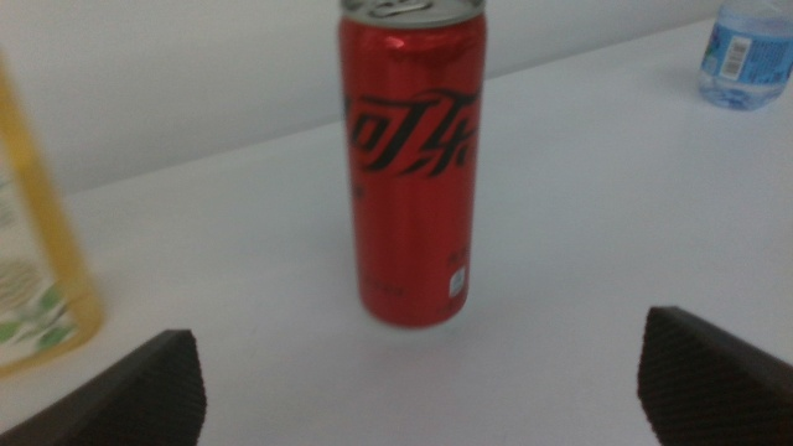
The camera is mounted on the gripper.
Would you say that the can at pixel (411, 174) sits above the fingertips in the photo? yes
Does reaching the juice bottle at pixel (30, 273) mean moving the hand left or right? left
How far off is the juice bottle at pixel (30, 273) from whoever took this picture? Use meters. 0.242
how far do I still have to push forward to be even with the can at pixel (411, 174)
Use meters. 0.109
